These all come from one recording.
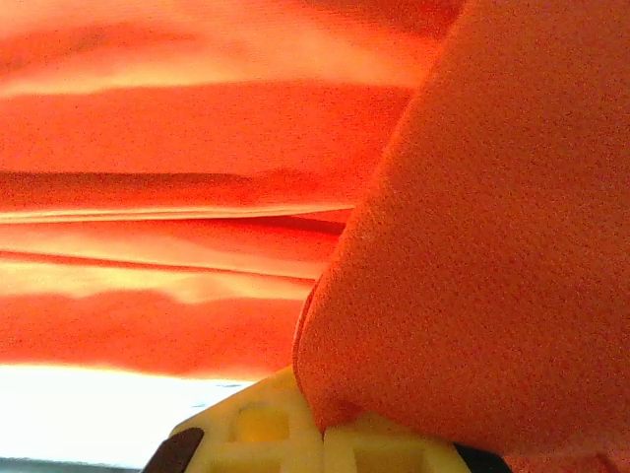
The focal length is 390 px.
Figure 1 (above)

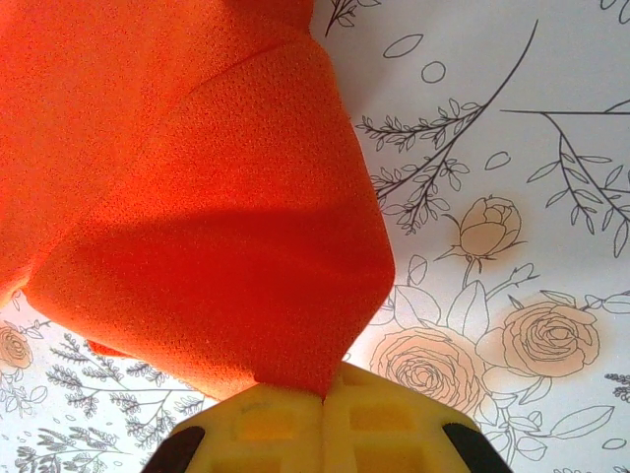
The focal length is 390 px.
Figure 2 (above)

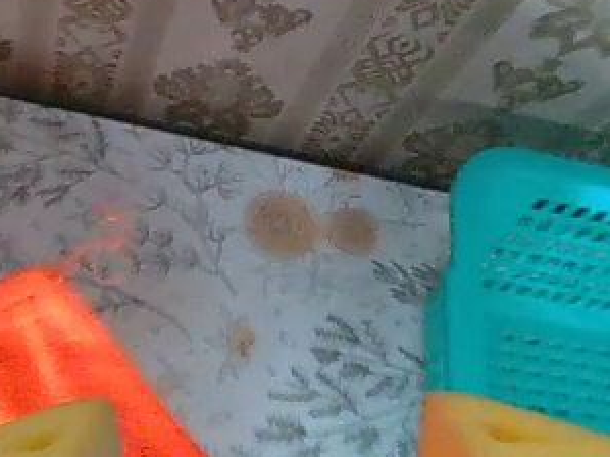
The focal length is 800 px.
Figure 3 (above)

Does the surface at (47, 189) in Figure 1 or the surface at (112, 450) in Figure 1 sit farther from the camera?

The surface at (112, 450) in Figure 1

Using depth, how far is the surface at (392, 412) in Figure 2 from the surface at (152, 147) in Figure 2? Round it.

4 in

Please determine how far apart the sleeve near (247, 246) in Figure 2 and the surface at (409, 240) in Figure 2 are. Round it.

2 in

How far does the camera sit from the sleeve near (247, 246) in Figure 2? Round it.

4 in

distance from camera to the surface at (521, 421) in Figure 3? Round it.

3 in

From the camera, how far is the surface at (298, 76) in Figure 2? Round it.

4 in

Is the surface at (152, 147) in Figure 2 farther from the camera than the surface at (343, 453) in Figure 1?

Yep

